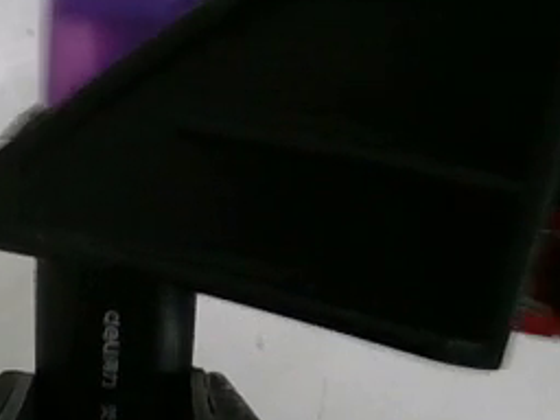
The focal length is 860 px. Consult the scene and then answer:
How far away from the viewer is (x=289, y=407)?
12.10 inches

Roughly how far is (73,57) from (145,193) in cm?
2.8

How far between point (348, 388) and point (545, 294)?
0.694 feet

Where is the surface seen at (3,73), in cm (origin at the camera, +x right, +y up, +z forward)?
(-8.7, 4.3, 26.4)

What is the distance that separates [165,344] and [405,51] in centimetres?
5.7

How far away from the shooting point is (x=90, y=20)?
0.444ft

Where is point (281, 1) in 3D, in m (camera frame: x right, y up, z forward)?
(0.000, 0.026, 0.114)

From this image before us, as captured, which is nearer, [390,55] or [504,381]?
[390,55]

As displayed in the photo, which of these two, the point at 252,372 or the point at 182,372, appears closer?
the point at 182,372

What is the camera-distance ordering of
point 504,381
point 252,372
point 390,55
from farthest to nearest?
point 504,381
point 252,372
point 390,55

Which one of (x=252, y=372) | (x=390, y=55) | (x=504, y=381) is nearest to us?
(x=390, y=55)

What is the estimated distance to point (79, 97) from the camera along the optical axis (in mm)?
123

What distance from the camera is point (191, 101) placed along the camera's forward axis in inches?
4.71

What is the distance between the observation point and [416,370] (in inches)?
13.89

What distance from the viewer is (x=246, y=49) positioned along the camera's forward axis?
11.6 cm

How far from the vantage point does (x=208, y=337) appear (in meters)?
0.292

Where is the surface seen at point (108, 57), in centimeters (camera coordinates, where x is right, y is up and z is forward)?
(-2.7, 2.4, 13.3)

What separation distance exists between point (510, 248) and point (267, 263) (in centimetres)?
3.2

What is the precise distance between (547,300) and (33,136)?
76mm

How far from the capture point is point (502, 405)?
1.252 ft

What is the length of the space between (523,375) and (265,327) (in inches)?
5.71

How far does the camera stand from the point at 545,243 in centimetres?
12.5

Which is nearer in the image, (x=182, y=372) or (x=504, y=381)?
(x=182, y=372)
